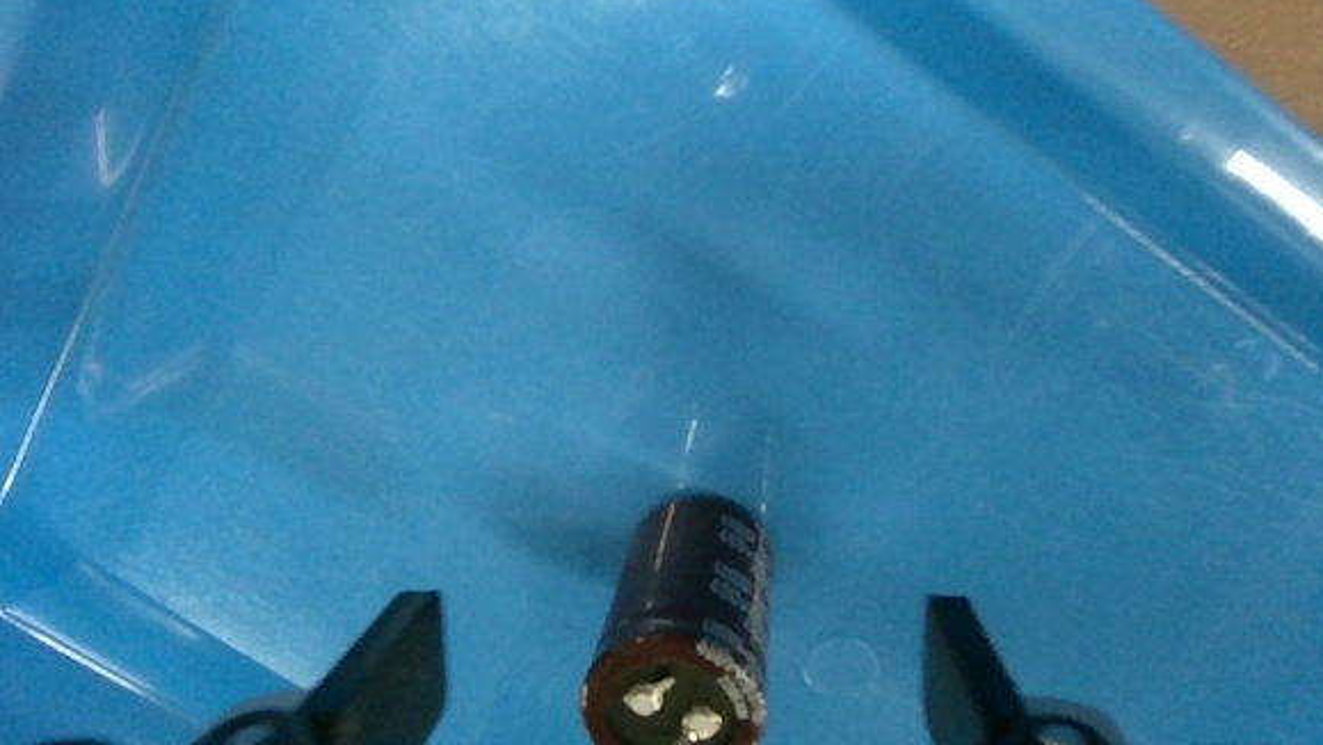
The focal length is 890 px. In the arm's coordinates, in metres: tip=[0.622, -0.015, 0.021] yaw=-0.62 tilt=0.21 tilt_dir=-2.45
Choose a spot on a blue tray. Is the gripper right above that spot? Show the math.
Blue tray: pixel (688, 101)
Where the gripper would land: (682, 651)
Error right in the image ≈ 0.003 m
Error up in the image ≈ 0.098 m
Image right, in the arm's axes = (cos(yaw), sin(yaw)) = (cos(-0.62), sin(-0.62)) = (0.814, -0.581)
Image up, in the arm's axes = (-sin(yaw), cos(yaw)) = (0.581, 0.814)
Move = error right × image right + error up × image up = 0.003 × (0.814, -0.581) + 0.098 × (0.581, 0.814) = (0.059, 0.078) m
Goal = tip + move = (0.622, -0.015) + (0.059, 0.078) = (0.681, 0.063) m
Distance to move = √(0.059² + 0.078²) = 0.098 m
Lined up (within 0.02 m)? 0.098 ≥ 0.02, so no
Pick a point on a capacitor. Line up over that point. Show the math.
Capacitor: pixel (688, 627)
Where the gripper would land: (682, 651)
Error right in the image ≈ 0.004 m
Error up in the image ≈ 0.017 m
Image right, in the arm's axes = (cos(yaw), sin(yaw)) = (cos(-0.62), sin(-0.62)) = (0.814, -0.581)
Image up, in the arm's axes = (-sin(yaw), cos(yaw)) = (0.581, 0.814)
Move = error right × image right + error up × image up = 0.004 × (0.814, -0.581) + 0.017 × (0.581, 0.814) = (0.013, 0.012) m
Goal = tip + move = (0.622, -0.015) + (0.013, 0.012) = (0.635, -0.003) m
Distance to move = √(0.013² + 0.012²) = 0.018 m
Already lined up (within 0.02 m)? 0.018 < 0.02, so yes
